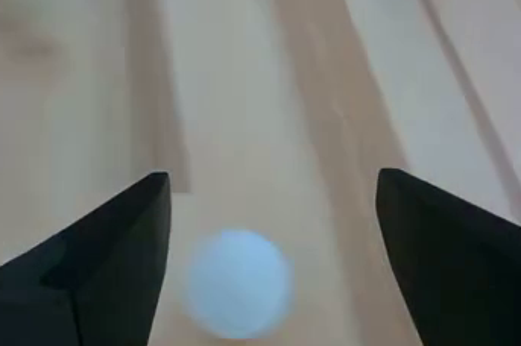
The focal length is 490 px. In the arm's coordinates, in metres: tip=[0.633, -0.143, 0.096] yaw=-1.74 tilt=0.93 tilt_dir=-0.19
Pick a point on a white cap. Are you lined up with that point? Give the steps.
White cap: pixel (239, 281)
Where the gripper would land, going straight down: (263, 230)
Offset right in the image ≈ -0.007 m
Offset up in the image ≈ -0.013 m
Image right, in the arm's axes = (cos(yaw), sin(yaw)) = (cos(-1.74), sin(-1.74)) = (-0.168, -0.986)
Image up, in the arm's axes = (-sin(yaw), cos(yaw)) = (0.986, -0.168)
Move = offset right × image right + offset up × image up = -0.007 × (-0.168, -0.986) + (-0.013) × (0.986, -0.168) = (-0.012, 0.009) m
Target = tip + move = (0.633, -0.143) + (-0.012, 0.009) = (0.621, -0.134) m
Length of the move = √((-0.012)² + 0.009²) = 0.015 m
Lined up (within 0.02 m)? 0.015 < 0.02, so yes
